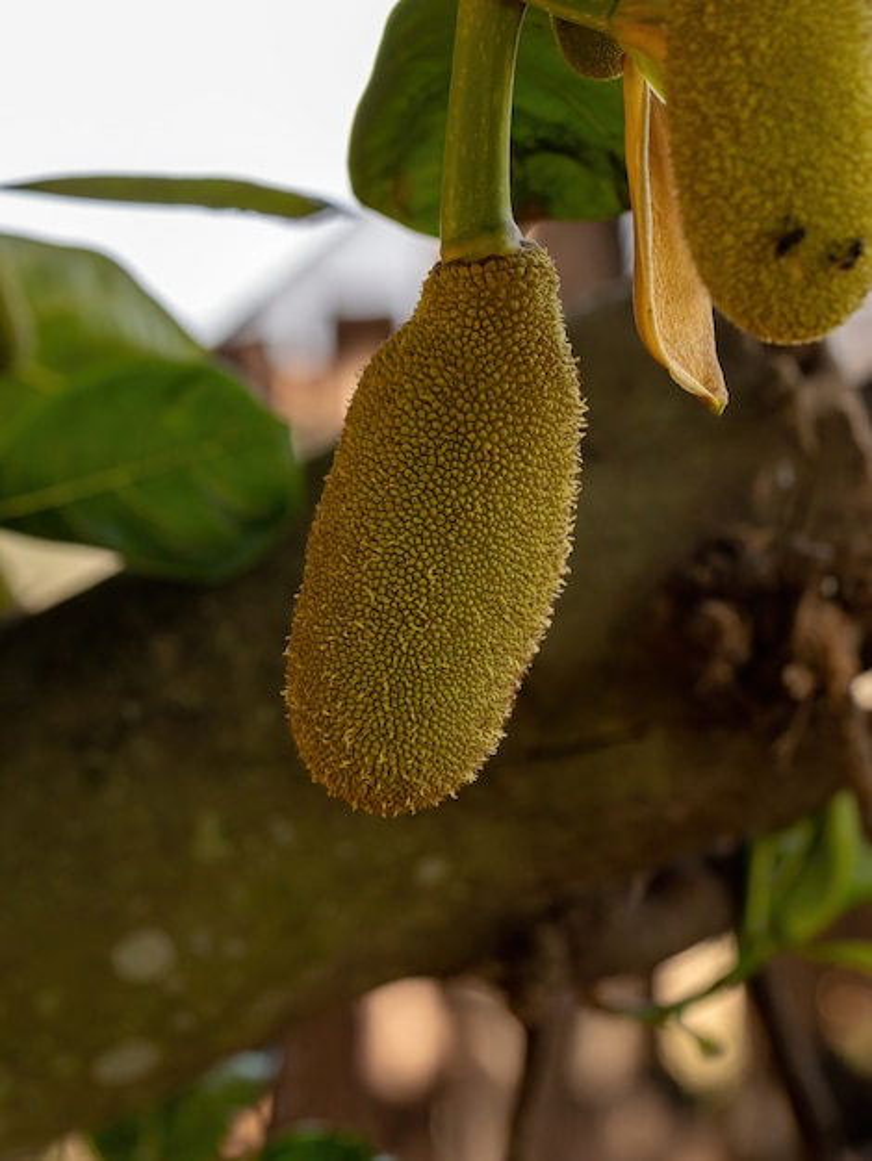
Question: How far is the large green leaf at (179, 193) from where the picture was taken? Measure in millimeters. A rough figure will do. Digits only.
Answer: 643

Question: Less than 1000 mm between the lens and the jackfruit at (436, 540)? Yes or no?
Answer: yes

Question: Estimate how far from the lens the spot at pixel (433, 381) is. Measure in millimeters. A rough figure will do. Digits only.
Answer: 508

Question: Would you say the spot at pixel (479, 412) lies more than 860 mm from where the camera is? Yes or no?
Answer: no

